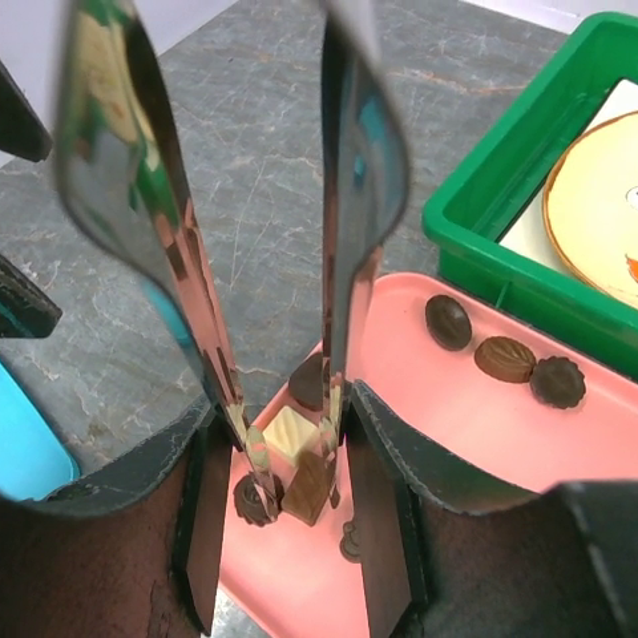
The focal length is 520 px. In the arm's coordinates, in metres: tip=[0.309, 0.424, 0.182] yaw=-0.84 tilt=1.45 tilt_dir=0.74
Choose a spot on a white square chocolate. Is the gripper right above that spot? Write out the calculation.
White square chocolate: pixel (291, 432)
Where the gripper would land: (329, 518)
Error right in the image ≈ -0.018 m
Error up in the image ≈ 0.044 m
Image right, in the arm's axes = (cos(yaw), sin(yaw)) = (cos(-0.84), sin(-0.84)) = (0.667, -0.745)
Image up, in the arm's axes = (-sin(yaw), cos(yaw)) = (0.745, 0.667)
Move = error right × image right + error up × image up = -0.018 × (0.667, -0.745) + 0.044 × (0.745, 0.667) = (0.021, 0.043) m
New position = tip + move = (0.309, 0.424) + (0.021, 0.043) = (0.330, 0.467) m
Length of the move = √(0.021² + 0.043²) = 0.048 m
Lined up (within 0.02 m)? 0.048 ≥ 0.02, so no
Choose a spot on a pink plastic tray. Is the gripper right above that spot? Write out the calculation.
Pink plastic tray: pixel (286, 572)
Where the gripper would land: (329, 518)
Error right in the image ≈ -0.024 m
Error up in the image ≈ -0.025 m
Image right, in the arm's axes = (cos(yaw), sin(yaw)) = (cos(-0.84), sin(-0.84)) = (0.667, -0.745)
Image up, in the arm's axes = (-sin(yaw), cos(yaw)) = (0.745, 0.667)
Move = error right × image right + error up × image up = -0.024 × (0.667, -0.745) + (-0.025) × (0.745, 0.667) = (-0.035, 0.001) m
New position = tip + move = (0.309, 0.424) + (-0.035, 0.001) = (0.274, 0.425) m
Length of the move = √((-0.035)² + 0.001²) = 0.035 m
Lined up (within 0.02 m)? 0.035 ≥ 0.02, so no
